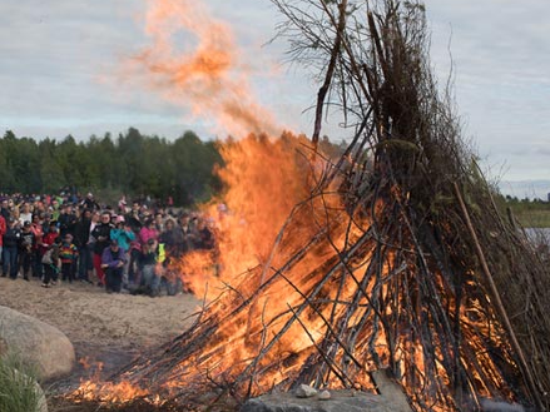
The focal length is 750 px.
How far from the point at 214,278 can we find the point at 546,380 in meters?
4.32

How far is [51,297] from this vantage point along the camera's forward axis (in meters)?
14.8

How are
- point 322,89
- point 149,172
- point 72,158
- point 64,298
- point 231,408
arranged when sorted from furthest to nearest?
point 72,158 → point 149,172 → point 64,298 → point 322,89 → point 231,408

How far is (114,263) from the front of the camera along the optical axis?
1643cm

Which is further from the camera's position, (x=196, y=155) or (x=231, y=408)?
(x=196, y=155)

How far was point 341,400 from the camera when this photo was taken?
584 cm

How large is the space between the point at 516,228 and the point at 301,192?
242 cm

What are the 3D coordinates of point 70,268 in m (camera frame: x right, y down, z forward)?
(-4.71, 1.45, 17.20)

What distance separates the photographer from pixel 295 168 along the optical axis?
899 centimetres

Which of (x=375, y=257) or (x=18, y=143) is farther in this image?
(x=18, y=143)

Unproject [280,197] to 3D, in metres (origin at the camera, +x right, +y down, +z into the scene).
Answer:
(0.06, -0.11, 9.06)

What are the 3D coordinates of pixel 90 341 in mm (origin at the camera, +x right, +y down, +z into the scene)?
(-2838, 2085, 11516)

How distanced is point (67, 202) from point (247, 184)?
16.2 m

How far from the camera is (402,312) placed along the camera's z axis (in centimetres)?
764

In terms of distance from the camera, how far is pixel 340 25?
809cm

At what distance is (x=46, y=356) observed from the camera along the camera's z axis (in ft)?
30.1

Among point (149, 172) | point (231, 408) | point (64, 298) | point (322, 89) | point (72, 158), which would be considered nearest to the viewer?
point (231, 408)

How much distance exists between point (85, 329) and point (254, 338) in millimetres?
5335

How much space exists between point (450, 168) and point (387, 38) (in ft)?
4.98

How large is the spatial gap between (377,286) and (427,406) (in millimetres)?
1231

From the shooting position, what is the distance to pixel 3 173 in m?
38.8

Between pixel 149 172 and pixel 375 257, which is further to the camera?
pixel 149 172

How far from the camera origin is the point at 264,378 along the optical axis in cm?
738
